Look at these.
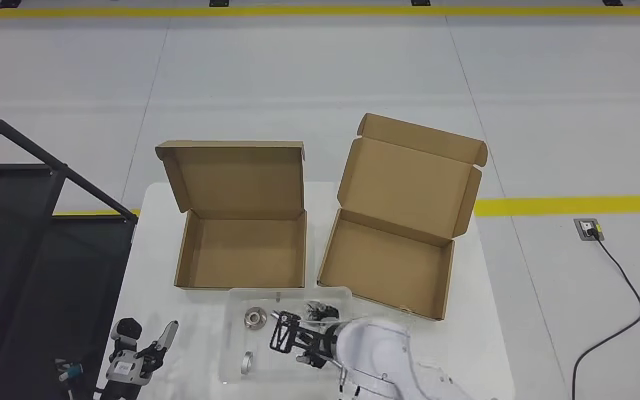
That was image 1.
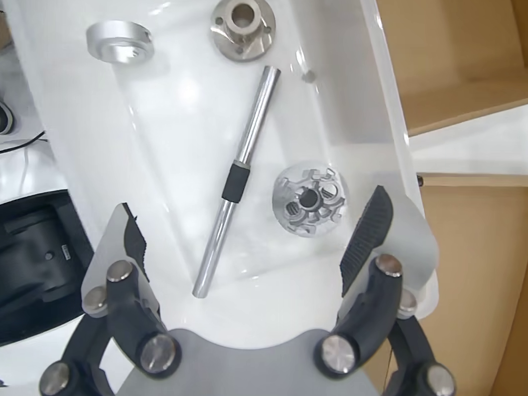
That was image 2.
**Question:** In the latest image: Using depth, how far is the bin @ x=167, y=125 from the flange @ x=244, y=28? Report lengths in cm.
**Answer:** approx. 11.0 centimetres

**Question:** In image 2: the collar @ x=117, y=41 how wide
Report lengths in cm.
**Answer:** approx. 4.6 centimetres

